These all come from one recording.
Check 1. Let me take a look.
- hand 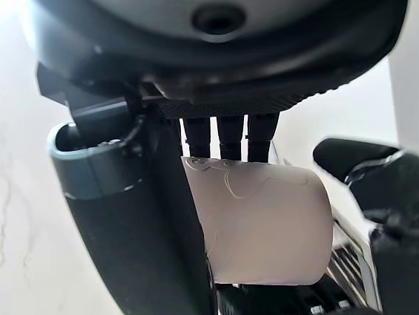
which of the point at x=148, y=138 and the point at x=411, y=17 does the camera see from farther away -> The point at x=411, y=17.
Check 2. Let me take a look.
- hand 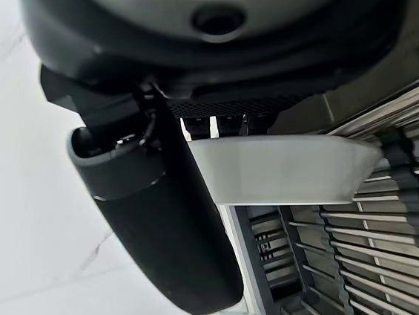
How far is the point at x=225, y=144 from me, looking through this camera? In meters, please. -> ~0.120 m.
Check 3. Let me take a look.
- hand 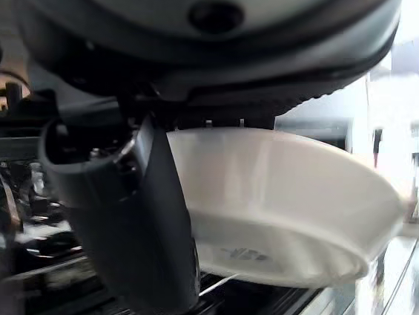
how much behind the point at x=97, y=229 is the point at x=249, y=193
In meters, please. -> ~0.032 m.
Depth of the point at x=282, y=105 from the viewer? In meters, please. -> ~0.077 m.
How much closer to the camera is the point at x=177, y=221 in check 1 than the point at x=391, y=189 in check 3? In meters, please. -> 0.046 m.
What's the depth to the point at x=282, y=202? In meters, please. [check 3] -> ~0.096 m.
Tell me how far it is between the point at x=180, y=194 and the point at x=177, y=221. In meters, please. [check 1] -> ~0.009 m.
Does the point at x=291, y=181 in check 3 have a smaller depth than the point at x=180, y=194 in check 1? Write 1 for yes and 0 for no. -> 0
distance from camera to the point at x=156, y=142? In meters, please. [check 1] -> ~0.063 m.
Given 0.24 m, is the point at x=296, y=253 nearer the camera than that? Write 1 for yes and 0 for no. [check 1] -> 1
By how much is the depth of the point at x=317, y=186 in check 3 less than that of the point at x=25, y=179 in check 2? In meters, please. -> 0.359 m.
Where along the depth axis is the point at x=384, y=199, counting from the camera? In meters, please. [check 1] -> ~0.083 m.
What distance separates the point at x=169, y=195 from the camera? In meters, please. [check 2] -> ~0.062 m.
